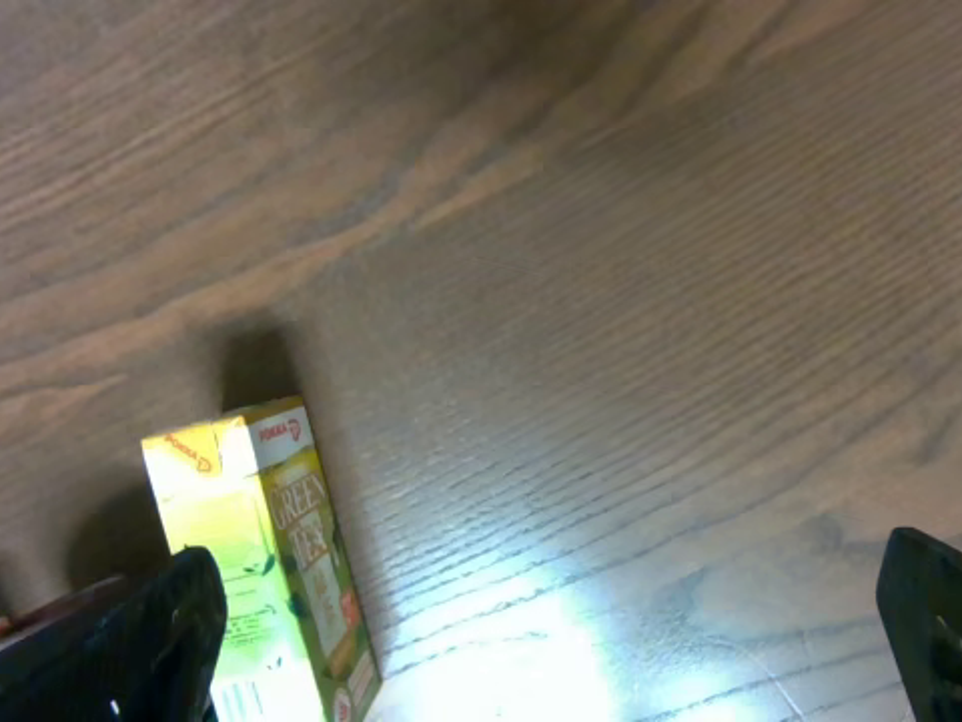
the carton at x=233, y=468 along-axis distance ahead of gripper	11.3 centimetres.
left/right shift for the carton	10.4 centimetres left.
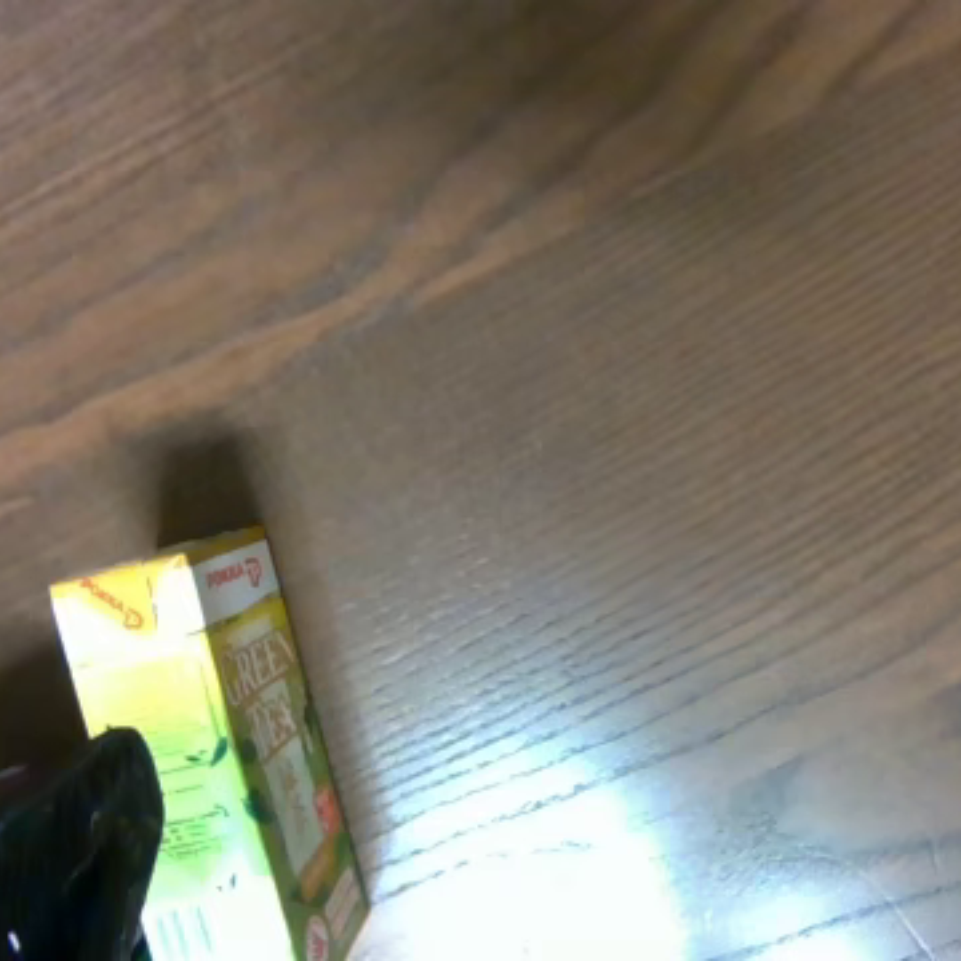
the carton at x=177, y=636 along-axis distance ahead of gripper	11.1 centimetres.
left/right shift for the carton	10.3 centimetres left.
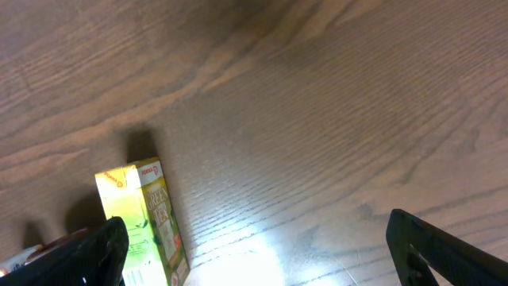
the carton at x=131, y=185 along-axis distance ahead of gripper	11.3 centimetres.
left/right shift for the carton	10.4 centimetres left.
